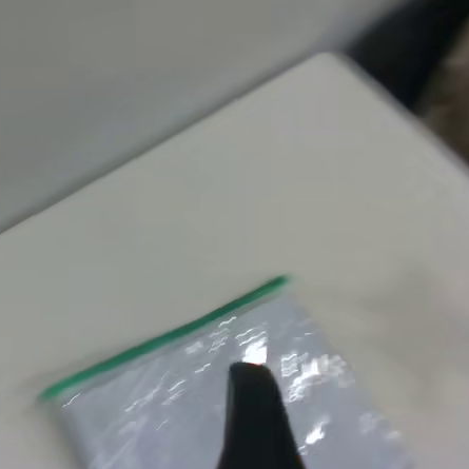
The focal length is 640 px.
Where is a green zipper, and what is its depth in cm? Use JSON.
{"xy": [277, 284], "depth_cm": 66.3}
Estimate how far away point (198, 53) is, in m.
0.664
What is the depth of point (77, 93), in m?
0.593
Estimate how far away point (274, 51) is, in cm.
76.2
